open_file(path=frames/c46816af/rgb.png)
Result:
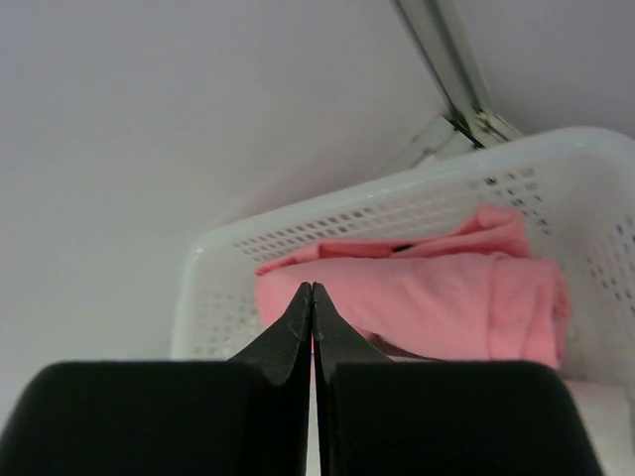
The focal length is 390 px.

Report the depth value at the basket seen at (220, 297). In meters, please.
0.374
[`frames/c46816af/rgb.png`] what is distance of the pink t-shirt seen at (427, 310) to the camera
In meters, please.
0.252
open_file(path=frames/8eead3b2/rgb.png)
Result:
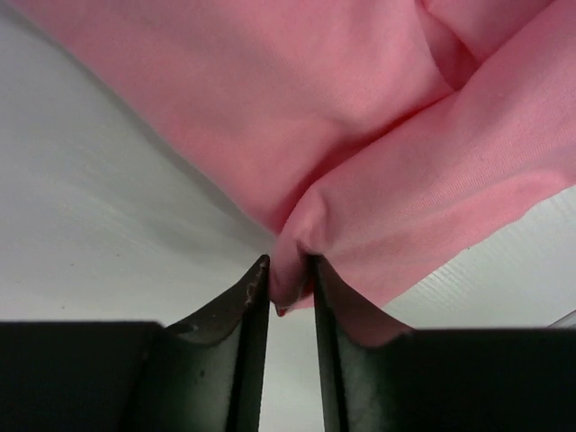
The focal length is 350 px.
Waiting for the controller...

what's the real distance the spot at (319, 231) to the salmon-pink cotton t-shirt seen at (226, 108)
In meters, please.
0.053
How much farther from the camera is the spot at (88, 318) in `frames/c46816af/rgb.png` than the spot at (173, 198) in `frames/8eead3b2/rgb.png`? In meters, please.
0.242
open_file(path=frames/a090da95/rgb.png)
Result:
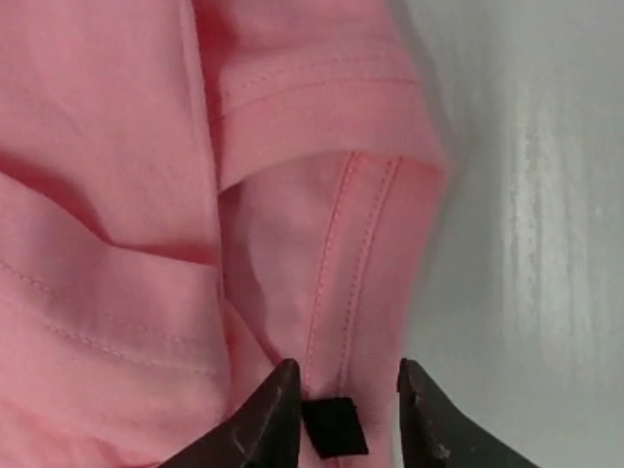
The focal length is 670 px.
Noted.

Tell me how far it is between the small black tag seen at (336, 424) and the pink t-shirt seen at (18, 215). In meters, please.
0.087
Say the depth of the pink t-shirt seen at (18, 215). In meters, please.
0.157
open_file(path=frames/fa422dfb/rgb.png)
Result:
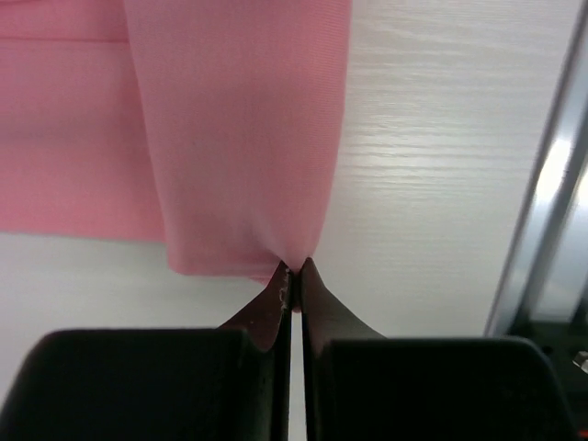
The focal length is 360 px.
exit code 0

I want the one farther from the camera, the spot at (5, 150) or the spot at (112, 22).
spot at (5, 150)
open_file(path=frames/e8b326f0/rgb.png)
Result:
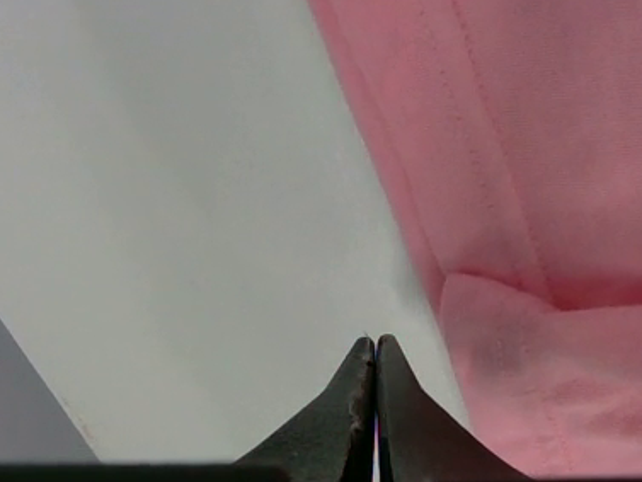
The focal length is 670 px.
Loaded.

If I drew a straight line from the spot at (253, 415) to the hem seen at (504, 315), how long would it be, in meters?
0.110
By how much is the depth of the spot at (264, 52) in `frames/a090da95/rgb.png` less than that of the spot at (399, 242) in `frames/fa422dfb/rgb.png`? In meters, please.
0.031
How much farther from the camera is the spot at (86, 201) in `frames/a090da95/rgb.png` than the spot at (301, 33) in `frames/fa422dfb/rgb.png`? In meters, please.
0.021
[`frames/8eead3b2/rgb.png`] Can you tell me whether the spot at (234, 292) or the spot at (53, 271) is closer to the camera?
spot at (234, 292)
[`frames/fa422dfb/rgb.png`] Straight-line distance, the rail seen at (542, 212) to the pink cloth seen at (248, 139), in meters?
0.138
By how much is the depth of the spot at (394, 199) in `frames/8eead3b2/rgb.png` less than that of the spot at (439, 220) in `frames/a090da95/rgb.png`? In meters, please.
0.033
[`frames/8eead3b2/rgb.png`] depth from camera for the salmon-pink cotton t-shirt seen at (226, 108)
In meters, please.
0.111
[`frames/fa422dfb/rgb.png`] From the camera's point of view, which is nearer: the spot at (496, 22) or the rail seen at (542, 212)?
spot at (496, 22)
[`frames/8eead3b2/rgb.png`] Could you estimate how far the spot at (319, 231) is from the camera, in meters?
0.128
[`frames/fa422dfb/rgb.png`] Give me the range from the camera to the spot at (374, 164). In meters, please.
0.160
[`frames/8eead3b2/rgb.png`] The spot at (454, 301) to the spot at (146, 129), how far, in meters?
0.190
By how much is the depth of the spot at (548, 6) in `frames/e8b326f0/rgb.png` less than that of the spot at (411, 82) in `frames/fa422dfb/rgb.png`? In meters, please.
0.032
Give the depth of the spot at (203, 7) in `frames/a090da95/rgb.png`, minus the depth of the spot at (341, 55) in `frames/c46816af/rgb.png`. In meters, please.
-0.153
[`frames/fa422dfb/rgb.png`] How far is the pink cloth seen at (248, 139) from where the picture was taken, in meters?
0.153
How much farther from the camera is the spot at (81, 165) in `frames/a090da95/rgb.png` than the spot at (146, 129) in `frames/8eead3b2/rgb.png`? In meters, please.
0.035
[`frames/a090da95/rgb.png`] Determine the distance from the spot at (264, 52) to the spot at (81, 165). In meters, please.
0.049
